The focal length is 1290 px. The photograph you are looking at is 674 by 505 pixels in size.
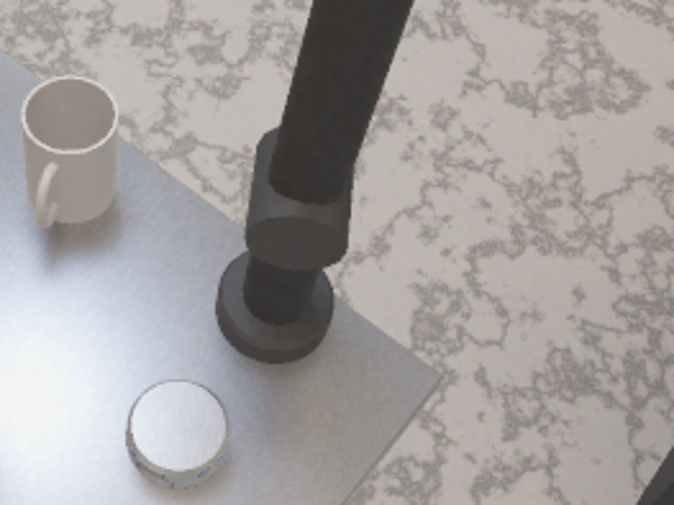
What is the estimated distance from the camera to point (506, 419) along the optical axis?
2.140 metres

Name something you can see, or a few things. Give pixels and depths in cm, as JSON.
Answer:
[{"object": "can", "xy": [178, 434], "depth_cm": 106.4}]

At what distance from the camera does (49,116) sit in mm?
1164

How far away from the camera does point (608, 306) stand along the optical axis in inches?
89.70

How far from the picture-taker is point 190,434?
1.065 metres

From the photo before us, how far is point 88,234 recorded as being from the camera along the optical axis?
118.2cm
